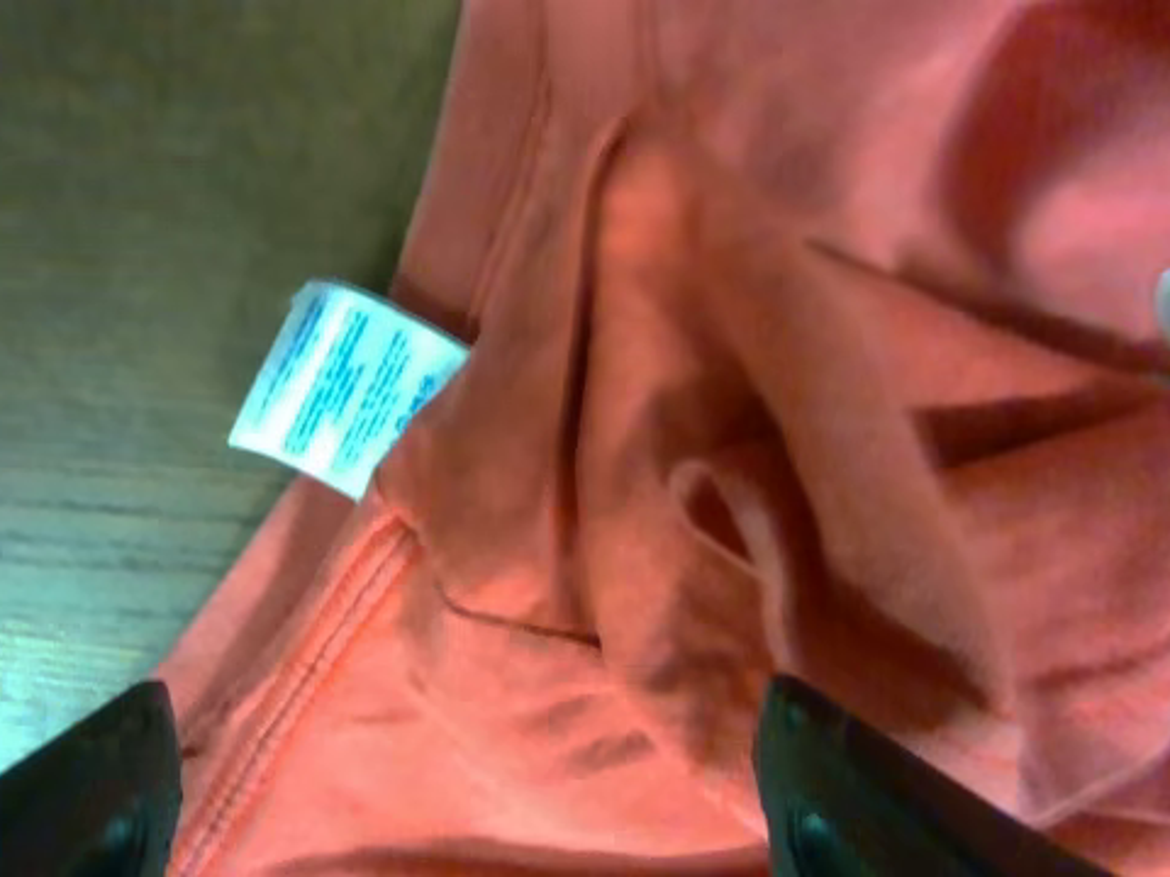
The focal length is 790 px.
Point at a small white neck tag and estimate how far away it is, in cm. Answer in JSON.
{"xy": [359, 364], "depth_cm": 13.3}
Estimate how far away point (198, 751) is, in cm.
15.5
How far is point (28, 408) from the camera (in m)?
0.151
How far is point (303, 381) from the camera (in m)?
0.134
